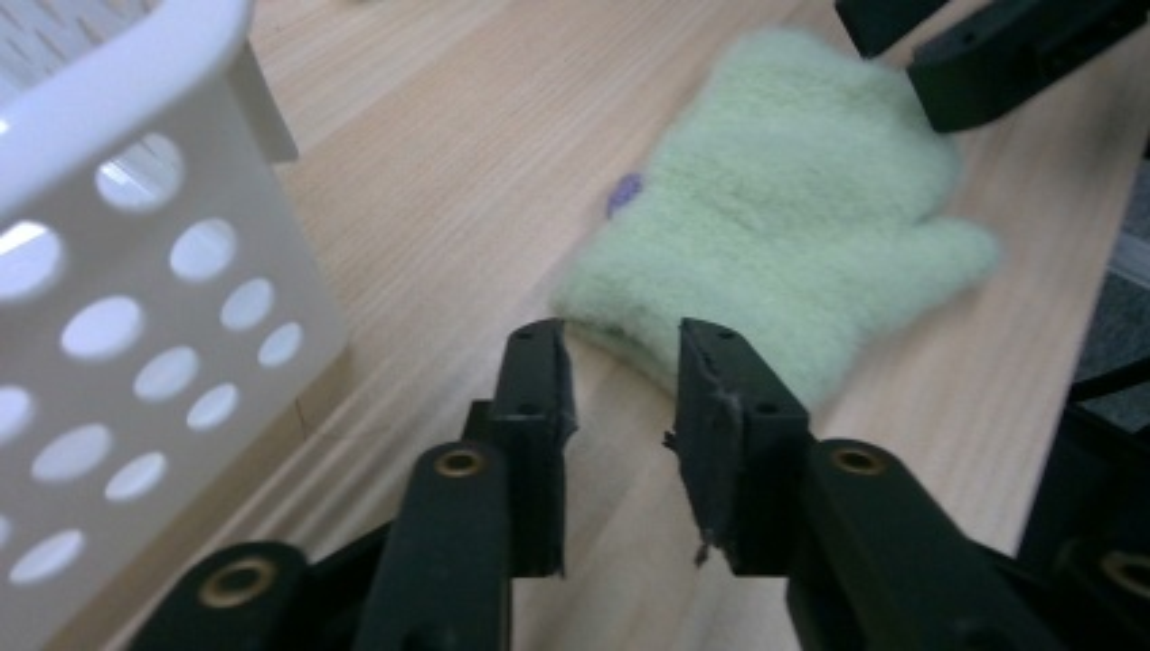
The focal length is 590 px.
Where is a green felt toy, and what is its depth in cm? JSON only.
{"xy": [785, 240], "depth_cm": 13.0}
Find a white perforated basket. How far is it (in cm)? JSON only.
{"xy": [174, 329], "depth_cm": 8.2}
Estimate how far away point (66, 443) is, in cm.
7.7
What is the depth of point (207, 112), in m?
0.066
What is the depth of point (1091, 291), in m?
0.152
